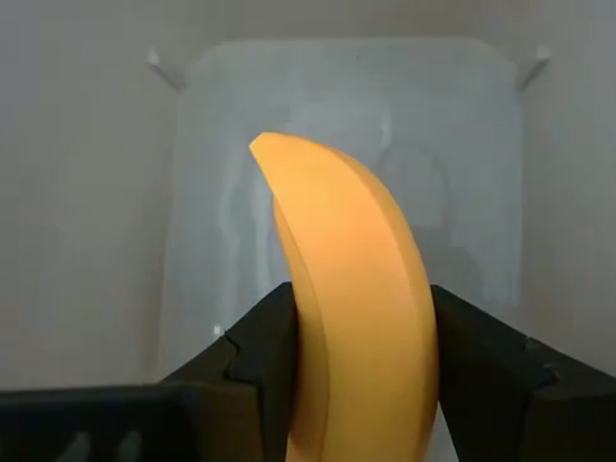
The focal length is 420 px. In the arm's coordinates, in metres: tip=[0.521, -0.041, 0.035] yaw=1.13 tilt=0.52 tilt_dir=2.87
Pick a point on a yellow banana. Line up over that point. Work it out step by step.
Yellow banana: at (347, 320)
Spot straight below the gripper: (369, 307)
Offset right in the picture ≈ -0.004 m
Offset up in the picture ≈ -0.003 m
Picture right, in the arm's axes = (cos(yaw), sin(yaw)) = (cos(1.13), sin(1.13)) = (0.427, 0.904)
Picture up, in the arm's axes = (-sin(yaw), cos(yaw)) = (-0.904, 0.427)
Move = offset right × picture right + offset up × picture up = -0.004 × (0.427, 0.904) + (-0.003) × (-0.904, 0.427) = (0.001, -0.005) m
Target = tip + move = (0.521, -0.041) + (0.001, -0.005) = (0.522, -0.046) m
Distance to move = √(0.001² + (-0.005)²) = 0.005 m
Lined up already (within 0.02 m)? 0.005 < 0.02, so yes
